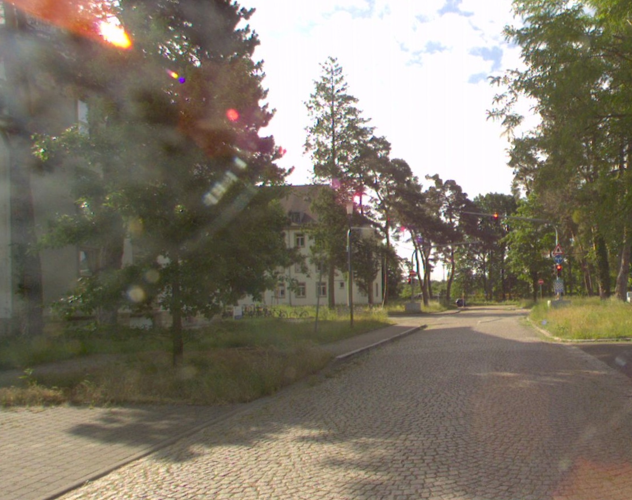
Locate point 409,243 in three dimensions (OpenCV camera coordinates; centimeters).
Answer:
(958, -76, 5593)

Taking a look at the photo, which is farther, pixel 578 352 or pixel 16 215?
pixel 16 215

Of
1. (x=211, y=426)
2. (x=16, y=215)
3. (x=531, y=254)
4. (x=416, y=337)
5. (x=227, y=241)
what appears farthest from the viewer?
(x=531, y=254)

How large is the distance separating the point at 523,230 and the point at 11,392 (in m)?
60.2

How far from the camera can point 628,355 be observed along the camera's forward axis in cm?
1178

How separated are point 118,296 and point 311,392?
4564 millimetres

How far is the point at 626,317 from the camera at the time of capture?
61.8ft

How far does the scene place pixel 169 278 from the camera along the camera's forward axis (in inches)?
465

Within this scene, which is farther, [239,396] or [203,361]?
[203,361]

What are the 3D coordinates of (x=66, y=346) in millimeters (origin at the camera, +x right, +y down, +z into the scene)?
(-6360, 2686, 17956)

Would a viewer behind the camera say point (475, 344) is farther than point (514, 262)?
No

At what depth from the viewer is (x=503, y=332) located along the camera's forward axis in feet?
71.2

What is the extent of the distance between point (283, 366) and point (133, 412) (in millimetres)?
2913

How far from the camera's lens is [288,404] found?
9.13m

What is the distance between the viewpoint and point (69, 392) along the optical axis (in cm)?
1100

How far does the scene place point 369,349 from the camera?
17.2 metres

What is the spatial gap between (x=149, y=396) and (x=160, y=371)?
105 inches

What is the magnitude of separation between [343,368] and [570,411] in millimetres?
6908

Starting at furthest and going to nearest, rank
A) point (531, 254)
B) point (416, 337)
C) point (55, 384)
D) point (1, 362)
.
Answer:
point (531, 254), point (416, 337), point (1, 362), point (55, 384)

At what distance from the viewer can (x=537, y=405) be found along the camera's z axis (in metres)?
6.98

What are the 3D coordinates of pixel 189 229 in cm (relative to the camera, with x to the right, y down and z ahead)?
(-224, -35, 1229)

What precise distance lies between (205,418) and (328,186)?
5073 centimetres

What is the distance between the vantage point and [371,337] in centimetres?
2137
